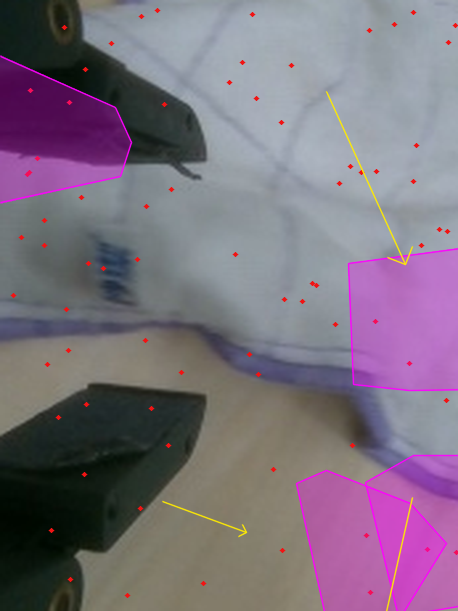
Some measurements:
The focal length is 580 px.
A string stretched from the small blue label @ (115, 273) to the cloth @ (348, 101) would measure 4.1 inches.
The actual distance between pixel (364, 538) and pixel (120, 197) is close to 5.5 inches.
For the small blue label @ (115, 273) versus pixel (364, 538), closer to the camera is the small blue label @ (115, 273).
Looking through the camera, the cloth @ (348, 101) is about 7.6 inches away.
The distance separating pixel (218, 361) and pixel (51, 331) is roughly 2.0 inches.
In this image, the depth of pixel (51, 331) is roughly 6.1 inches.
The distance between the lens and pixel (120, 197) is 6.0 inches.
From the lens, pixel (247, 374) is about 7.2 inches away.
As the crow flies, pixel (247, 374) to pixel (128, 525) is 4.1 inches.
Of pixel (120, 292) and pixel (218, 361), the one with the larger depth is pixel (218, 361).
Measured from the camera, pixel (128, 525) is 3.1 inches away.
